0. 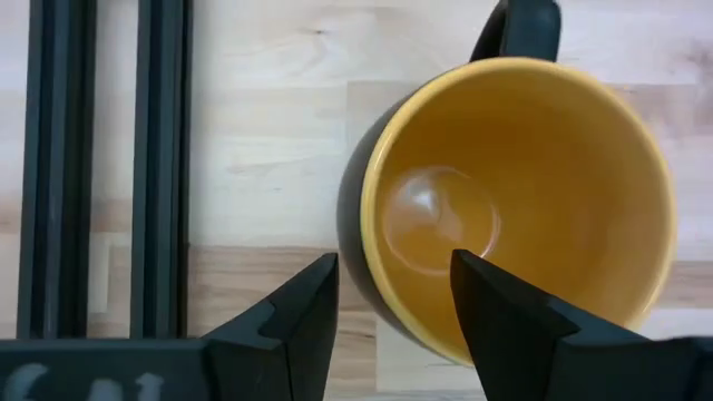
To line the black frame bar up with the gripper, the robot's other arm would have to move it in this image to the right.
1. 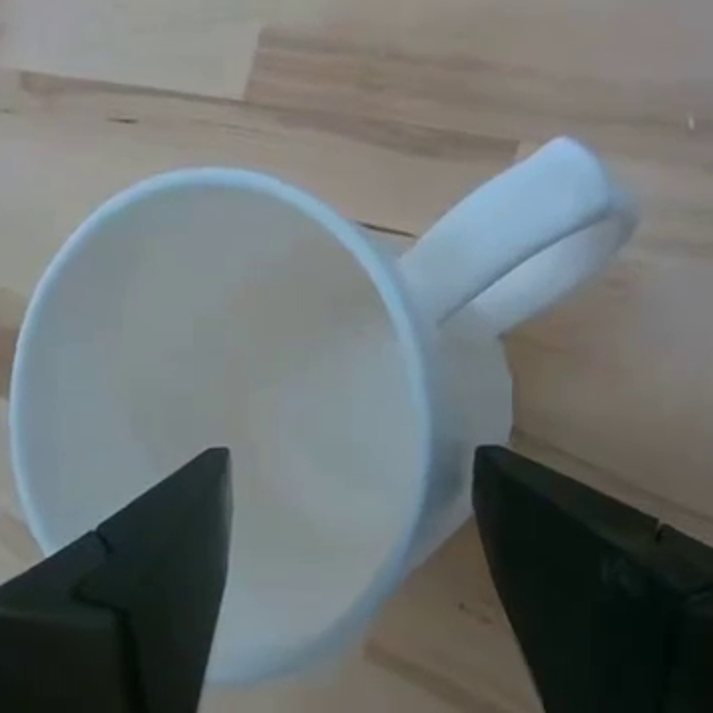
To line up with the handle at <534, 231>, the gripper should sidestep right.
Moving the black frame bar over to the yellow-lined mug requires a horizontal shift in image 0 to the right.
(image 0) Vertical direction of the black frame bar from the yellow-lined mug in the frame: up
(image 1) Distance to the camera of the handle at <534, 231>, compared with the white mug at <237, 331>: closer.
